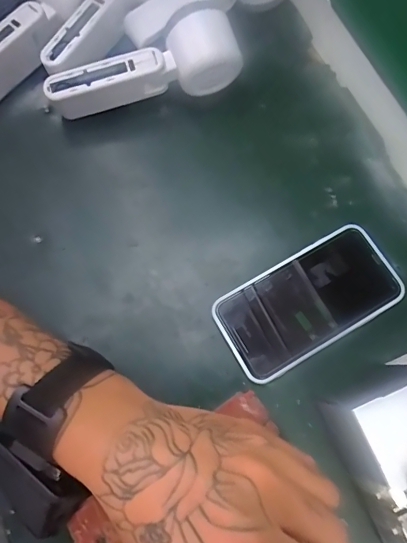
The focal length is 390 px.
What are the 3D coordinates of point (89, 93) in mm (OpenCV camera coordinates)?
(-95, -148, 326)

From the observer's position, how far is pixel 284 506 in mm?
192

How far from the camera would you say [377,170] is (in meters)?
0.35

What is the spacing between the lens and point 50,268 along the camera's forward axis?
323mm

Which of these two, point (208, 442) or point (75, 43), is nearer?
point (208, 442)

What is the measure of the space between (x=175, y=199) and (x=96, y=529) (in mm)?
249

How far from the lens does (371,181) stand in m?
0.35

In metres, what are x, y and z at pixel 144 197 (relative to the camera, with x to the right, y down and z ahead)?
(-0.052, -0.065, 0.344)

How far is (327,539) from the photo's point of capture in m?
0.20

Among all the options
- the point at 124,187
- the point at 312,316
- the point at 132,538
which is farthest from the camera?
the point at 124,187

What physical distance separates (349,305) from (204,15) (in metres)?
0.26

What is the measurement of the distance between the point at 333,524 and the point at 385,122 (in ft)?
1.05

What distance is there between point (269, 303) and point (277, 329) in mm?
22

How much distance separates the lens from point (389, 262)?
32.2 centimetres

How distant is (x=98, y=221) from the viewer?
332 millimetres

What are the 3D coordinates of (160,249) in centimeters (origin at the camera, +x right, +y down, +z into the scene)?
(-3.7, -1.9, 33.4)

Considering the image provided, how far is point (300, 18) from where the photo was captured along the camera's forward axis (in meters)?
0.38

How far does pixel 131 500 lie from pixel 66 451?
4.4 centimetres

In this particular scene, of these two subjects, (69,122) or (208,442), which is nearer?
(208,442)

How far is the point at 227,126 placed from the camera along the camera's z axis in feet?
1.17

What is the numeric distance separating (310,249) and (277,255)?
28 mm

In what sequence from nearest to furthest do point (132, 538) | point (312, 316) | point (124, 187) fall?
point (132, 538), point (312, 316), point (124, 187)

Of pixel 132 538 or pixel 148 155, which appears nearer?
pixel 132 538
